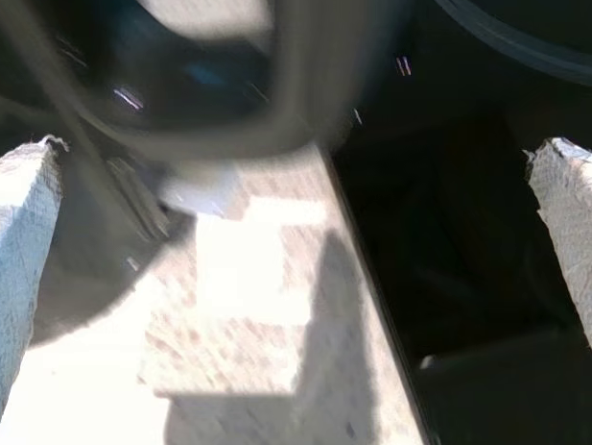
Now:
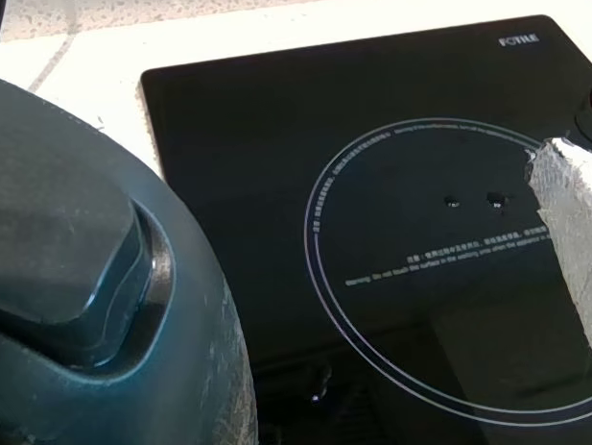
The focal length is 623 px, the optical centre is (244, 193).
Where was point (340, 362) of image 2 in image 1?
[436, 25]
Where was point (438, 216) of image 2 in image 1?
out of view
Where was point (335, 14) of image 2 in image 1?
out of view
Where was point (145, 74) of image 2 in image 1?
out of view
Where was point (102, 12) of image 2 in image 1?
out of view
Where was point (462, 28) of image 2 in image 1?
out of view
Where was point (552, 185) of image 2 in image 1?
on the gripper
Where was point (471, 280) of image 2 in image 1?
out of view
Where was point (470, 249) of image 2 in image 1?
out of view
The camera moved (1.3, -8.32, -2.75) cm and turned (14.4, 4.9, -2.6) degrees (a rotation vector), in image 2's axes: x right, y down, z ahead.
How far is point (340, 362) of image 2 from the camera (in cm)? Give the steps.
Match in image 1: (436, 25)
Lens distortion: small
With the camera's turn undone = (436, 25) rotated by (-14.4, -4.9, 2.6) degrees = (377, 195)
Shift in y = 195 - 362 = -167 px
Pixels from centre = 195 - 193 = 2 px
Depth = (focal length × move down - pixels from centre × move ahead) / shift = (623 × (-8.32) - 2 × (-2.75)) / (-167) = (-5183.36 - (-5.5)) / (-167) = -5177.86 / (-167) = 31.0 cm
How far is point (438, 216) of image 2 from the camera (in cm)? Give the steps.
Match in image 1: out of view, so can't triangulate
Estimated depth ≈ 36.5 cm
